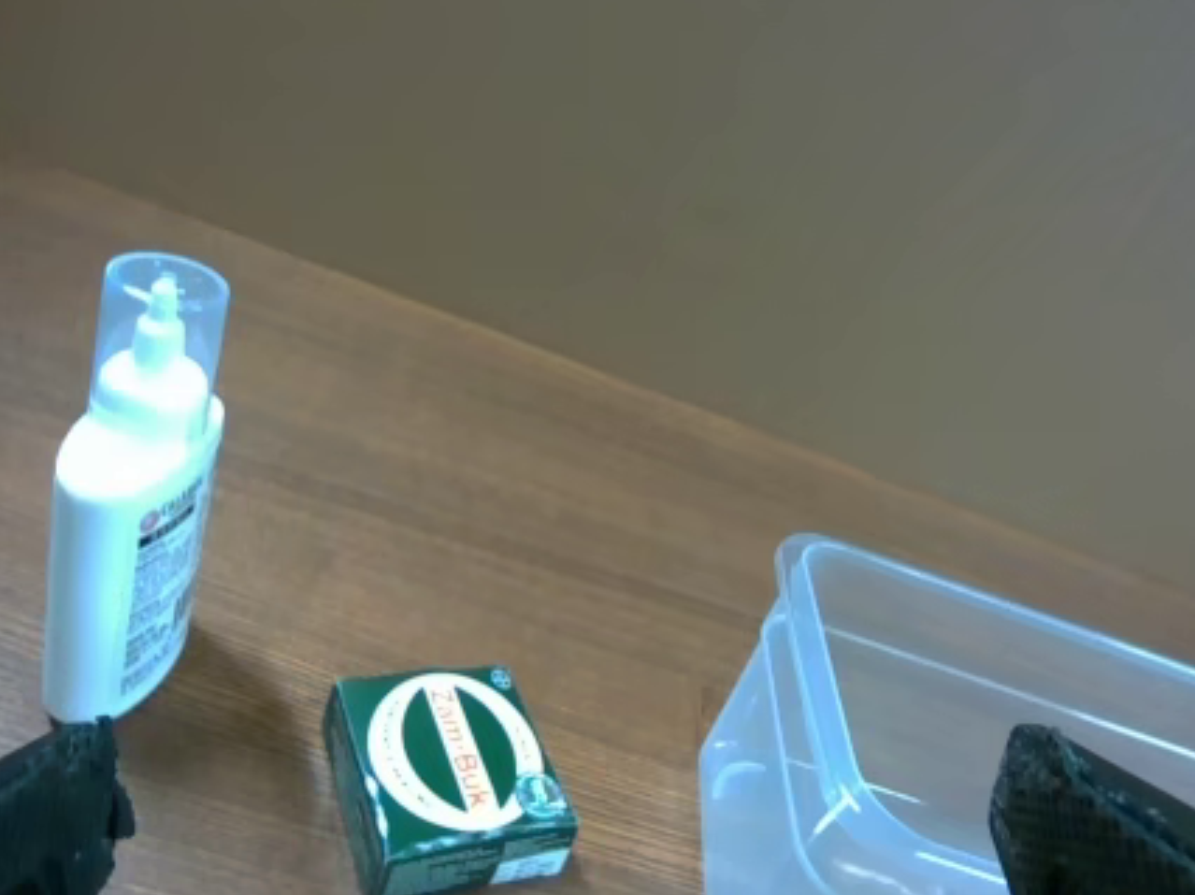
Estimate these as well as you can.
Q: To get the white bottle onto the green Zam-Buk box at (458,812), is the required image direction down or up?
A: down
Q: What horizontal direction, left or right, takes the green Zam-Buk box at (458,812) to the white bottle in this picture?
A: left
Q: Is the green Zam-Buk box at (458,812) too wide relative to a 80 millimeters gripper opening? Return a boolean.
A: False
